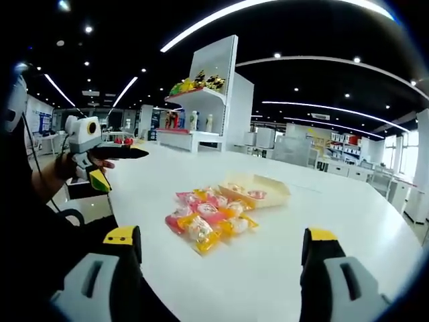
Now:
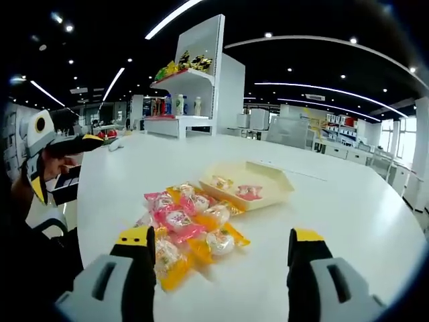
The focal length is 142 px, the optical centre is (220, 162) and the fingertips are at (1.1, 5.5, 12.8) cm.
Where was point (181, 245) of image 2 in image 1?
[212, 224]
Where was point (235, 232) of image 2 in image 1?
[248, 218]
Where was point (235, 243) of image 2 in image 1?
[248, 225]
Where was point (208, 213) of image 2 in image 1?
[228, 207]
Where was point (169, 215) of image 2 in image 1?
[200, 206]
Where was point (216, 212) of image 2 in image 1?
[234, 206]
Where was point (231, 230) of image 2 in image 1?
[245, 217]
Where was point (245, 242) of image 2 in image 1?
[255, 225]
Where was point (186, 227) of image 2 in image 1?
[213, 214]
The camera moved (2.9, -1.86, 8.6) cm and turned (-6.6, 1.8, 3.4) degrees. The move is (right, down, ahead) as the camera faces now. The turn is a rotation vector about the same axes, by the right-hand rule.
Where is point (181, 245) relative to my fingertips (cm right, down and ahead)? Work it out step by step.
Match in image 1: (212, 224)
Lens distortion: too large to triangulate
Depth ≈ 14.3 cm
Right of the camera ≈ -4.6 cm
Down from the camera ≈ 9.9 cm
Offset = (right, down, depth) − fingertips = (-4.6, 9.9, 14.3) − (1.1, 5.5, 12.8) = (-5.7, 4.4, 1.5) cm
Between the fingers? no
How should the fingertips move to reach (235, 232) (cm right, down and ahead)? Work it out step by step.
Match in image 1: (248, 218)
Lens distortion: small
Corrected for the turn = (248, 218) rotated by (6.6, -1.8, -3.4) degrees = (245, 198)
Disparity in y = 198 − 232 = -34 px
Pixels from centre = 198 − 162 = 36 px
Depth = (focal length × move down − pixels from centre × move ahead) ÷ disparity = (142 × (-1.86) − 36 × 8.6) ÷ (-34) = (-264.12 − 309.6) ÷ (-34) = -573.72 ÷ (-34) = 16.9 cm
Right of the camera ≈ 1.9 cm
Down from the camera ≈ 9.2 cm
Offset = (right, down, depth) − fingertips = (1.9, 9.2, 16.9) − (1.1, 5.5, 12.8) = (0.8, 3.7, 4.1) cm
Between the fingers? no
